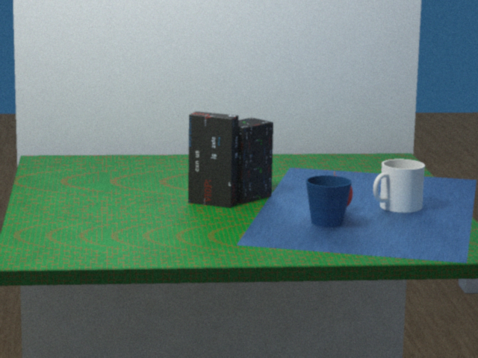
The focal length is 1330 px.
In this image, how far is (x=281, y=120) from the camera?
10.474 feet

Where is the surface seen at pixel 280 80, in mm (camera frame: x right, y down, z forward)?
(99, -236, 3167)

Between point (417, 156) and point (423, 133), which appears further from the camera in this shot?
point (423, 133)

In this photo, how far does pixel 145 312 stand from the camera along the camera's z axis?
328.2cm

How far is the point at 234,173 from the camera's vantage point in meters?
2.713

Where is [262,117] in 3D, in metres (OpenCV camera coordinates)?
(0.056, -0.148, 3.186)

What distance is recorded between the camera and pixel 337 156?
3167 mm

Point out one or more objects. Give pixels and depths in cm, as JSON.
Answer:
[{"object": "mug", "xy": [400, 186], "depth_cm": 269.1}]

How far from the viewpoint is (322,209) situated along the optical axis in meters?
2.580

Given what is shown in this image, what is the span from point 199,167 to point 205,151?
38mm

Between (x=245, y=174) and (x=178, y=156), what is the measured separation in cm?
43.2

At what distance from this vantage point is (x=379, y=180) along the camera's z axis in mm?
2682

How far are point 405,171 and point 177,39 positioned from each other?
0.719 metres

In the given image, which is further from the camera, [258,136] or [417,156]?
[417,156]

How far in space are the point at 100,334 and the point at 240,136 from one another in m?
0.819

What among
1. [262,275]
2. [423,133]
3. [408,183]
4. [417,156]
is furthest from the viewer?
[423,133]

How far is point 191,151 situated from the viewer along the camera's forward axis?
2.713 m

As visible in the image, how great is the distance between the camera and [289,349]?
10.973 feet
